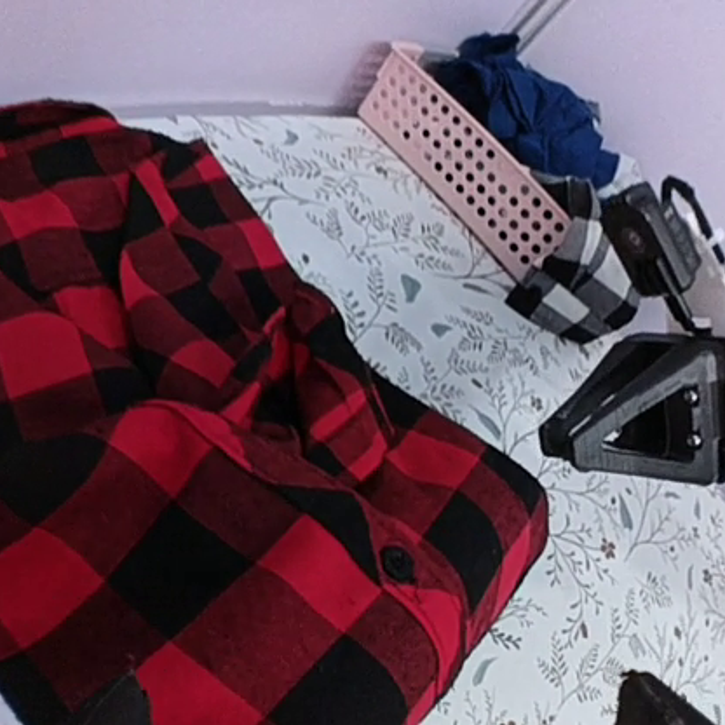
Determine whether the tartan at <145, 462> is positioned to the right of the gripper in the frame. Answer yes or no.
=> no
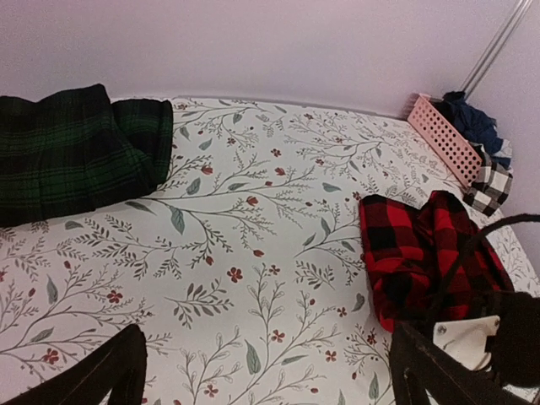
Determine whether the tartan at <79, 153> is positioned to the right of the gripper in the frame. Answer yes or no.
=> no
